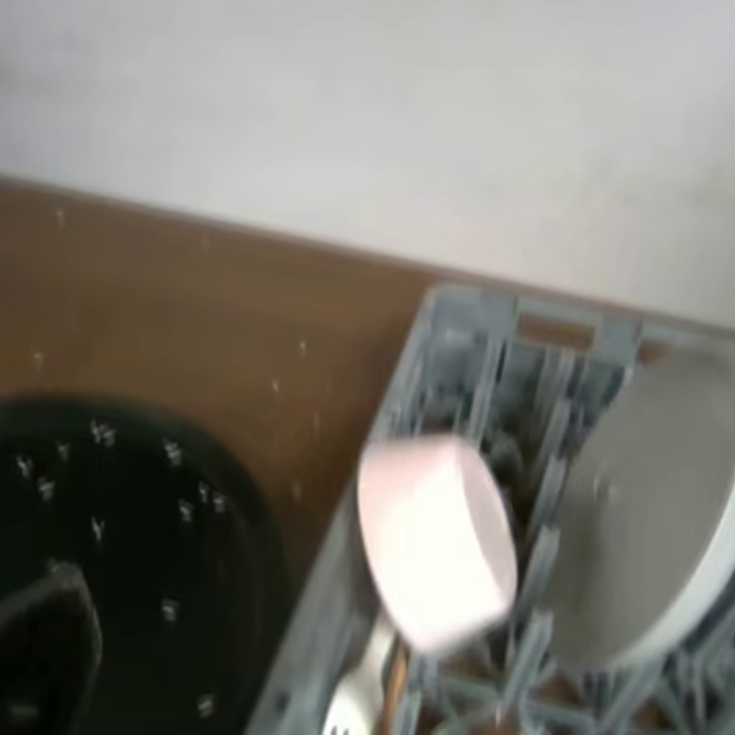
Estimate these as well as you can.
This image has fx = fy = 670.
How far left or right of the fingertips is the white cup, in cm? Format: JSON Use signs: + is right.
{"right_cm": 1.2}
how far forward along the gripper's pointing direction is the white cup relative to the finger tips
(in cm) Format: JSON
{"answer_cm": 19.4}
